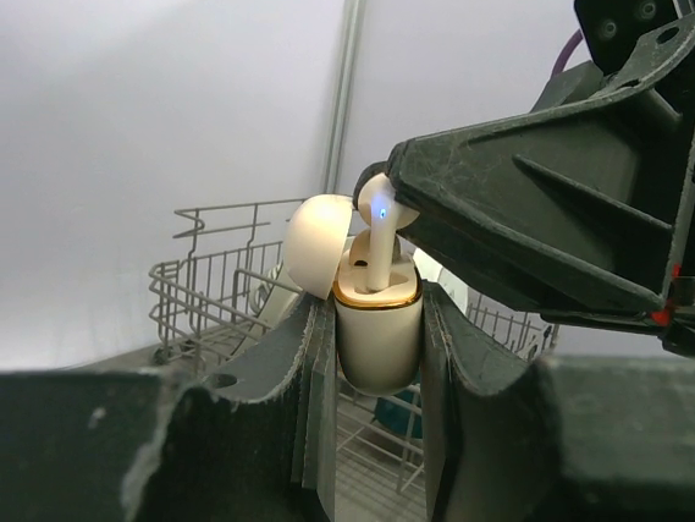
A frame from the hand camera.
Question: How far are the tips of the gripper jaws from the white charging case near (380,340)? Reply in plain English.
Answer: Roughly 3.5 cm.

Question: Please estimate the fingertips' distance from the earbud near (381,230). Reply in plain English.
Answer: The gap is 3.7 cm.

